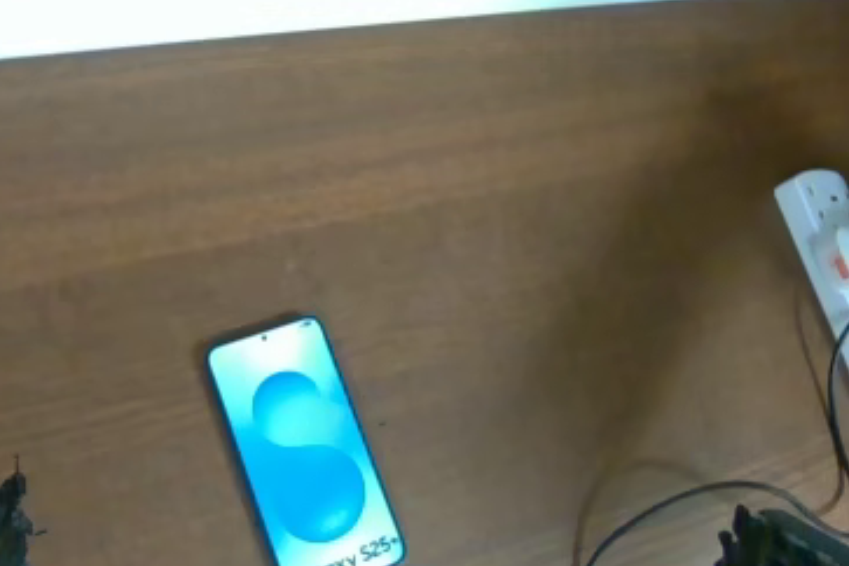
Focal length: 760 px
Q1. How far ahead of the fingertips, along the approach axis, is the phone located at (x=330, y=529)?
A1. 26.1 centimeters in the pointing direction.

Q2. The phone, left of the hand or right of it?
A2. My answer: left.

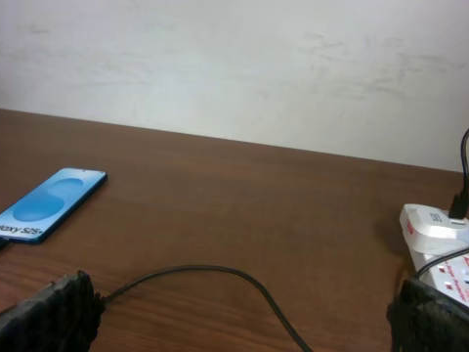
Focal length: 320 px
Q3. How far ahead of the fingertips, along the approach axis, is the white adapter?
A3. 20.2 centimeters in the pointing direction.

Q4. The white adapter, left of the hand or right of it?
A4. My answer: right.

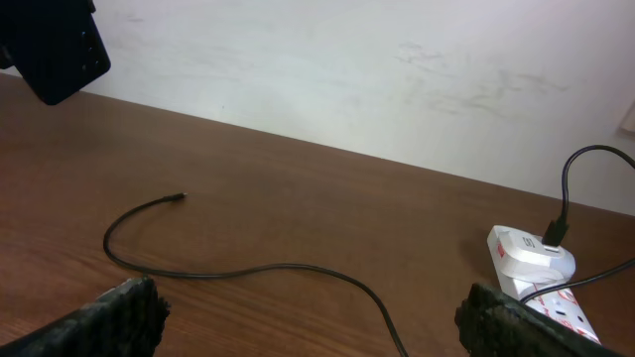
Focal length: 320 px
Q5. How far ahead of the fingertips, along the approach axis, is the white adapter located at (x=534, y=266)?
A5. 18.5 centimeters in the pointing direction.

Q6. The white adapter located at (x=534, y=266), left of the hand or right of it?
A6. My answer: right.

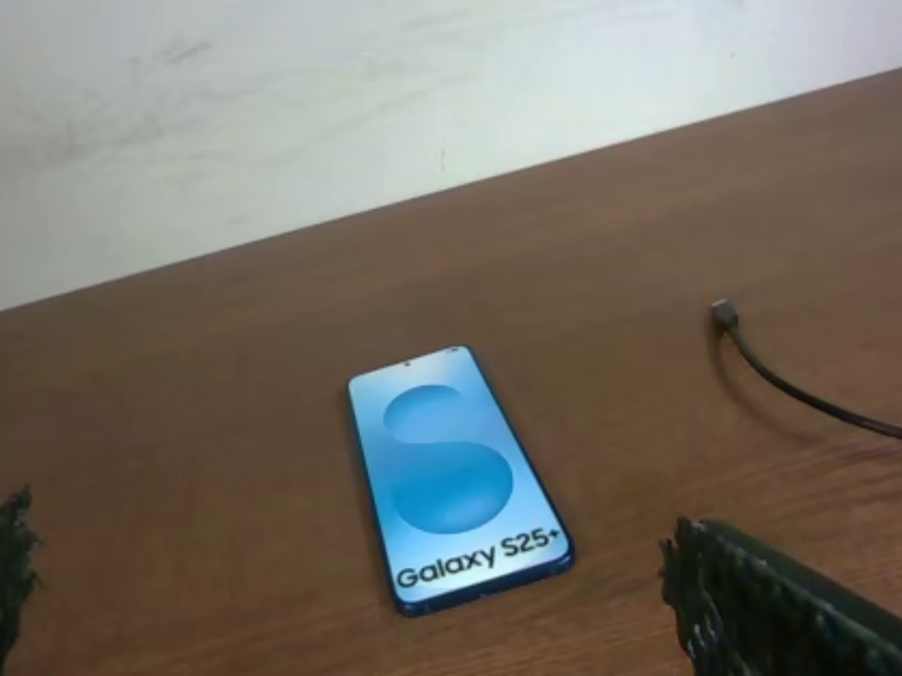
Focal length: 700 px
Q7. How far ahead of the fingertips, along the approach axis, is the phone?
A7. 15.4 centimeters in the pointing direction.

Q8. The phone, left of the hand or right of it?
A8. My answer: right.

